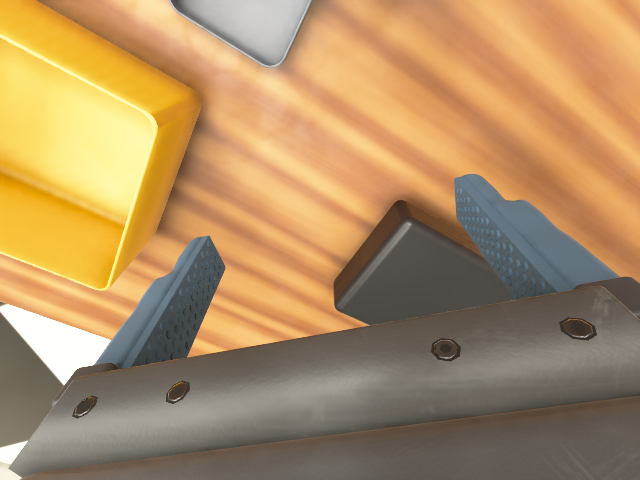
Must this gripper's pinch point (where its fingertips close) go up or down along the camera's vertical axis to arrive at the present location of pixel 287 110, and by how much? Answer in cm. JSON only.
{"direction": "up", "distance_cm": 11.6}

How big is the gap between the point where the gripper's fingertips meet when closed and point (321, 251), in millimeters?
245

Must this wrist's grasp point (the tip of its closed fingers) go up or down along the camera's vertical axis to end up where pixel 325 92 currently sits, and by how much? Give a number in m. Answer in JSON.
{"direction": "up", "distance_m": 0.129}

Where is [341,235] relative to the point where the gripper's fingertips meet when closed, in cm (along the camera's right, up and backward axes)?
(2.0, -0.1, -23.2)

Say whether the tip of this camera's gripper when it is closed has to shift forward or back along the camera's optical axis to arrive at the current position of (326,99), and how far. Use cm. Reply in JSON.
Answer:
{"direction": "forward", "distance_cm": 15.5}

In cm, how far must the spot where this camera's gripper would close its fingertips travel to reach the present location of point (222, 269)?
5.6

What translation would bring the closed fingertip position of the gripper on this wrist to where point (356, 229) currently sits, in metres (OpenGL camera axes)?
(0.037, 0.006, -0.228)

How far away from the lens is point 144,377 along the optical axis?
0.07 m

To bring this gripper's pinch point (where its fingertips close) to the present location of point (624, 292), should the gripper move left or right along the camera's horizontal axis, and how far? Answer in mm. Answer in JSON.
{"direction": "right", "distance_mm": 59}

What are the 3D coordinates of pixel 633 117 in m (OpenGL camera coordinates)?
(0.293, 0.114, -0.311)

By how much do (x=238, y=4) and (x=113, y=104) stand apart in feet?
0.48

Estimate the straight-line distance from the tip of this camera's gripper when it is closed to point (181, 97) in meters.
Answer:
0.20

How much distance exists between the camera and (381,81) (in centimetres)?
29.9

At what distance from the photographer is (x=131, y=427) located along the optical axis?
6.0 centimetres

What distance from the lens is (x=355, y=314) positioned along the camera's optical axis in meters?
0.38

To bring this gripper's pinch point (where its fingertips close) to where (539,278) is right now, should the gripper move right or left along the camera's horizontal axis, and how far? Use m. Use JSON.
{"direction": "right", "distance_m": 0.051}

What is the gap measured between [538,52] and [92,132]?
0.41 meters

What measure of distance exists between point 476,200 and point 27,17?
319 mm

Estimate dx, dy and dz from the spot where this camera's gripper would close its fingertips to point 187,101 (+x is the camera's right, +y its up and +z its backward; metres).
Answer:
(-0.115, 0.109, -0.124)

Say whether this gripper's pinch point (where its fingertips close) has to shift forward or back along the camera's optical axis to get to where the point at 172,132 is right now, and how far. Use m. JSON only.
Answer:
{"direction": "forward", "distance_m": 0.107}
